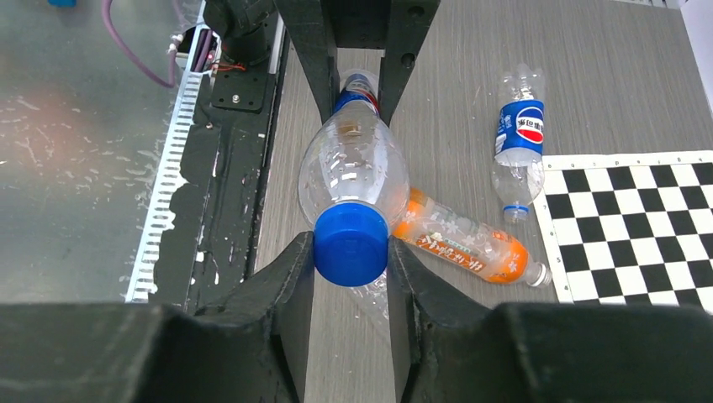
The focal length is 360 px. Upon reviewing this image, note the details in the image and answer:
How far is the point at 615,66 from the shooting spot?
2.004ft

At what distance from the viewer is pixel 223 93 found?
502mm

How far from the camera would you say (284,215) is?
0.47 m

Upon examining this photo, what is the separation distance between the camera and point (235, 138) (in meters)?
0.49

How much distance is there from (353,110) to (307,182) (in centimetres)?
4.9

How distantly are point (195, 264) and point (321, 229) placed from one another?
34.6 centimetres

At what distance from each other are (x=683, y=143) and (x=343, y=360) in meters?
0.62

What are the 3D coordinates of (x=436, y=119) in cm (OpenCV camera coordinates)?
(11.6, -12.3, 53.7)

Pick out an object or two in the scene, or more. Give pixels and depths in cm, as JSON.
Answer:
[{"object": "Pepsi label", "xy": [518, 138], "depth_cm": 47.7}, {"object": "blue cap", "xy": [351, 246], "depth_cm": 13.9}, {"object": "orange bottle", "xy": [462, 244], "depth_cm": 41.6}]

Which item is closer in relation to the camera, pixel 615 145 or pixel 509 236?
pixel 509 236

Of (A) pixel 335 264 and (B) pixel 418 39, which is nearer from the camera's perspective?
(A) pixel 335 264

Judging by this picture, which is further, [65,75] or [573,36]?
[573,36]

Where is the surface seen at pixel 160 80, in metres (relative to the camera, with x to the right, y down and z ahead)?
(-0.278, -0.171, 0.505)

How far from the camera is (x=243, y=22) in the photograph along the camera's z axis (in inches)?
16.90

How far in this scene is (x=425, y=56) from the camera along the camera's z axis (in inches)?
22.55

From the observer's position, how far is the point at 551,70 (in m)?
0.59

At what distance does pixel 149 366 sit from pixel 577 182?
1.961 ft

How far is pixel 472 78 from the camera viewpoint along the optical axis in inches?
22.40
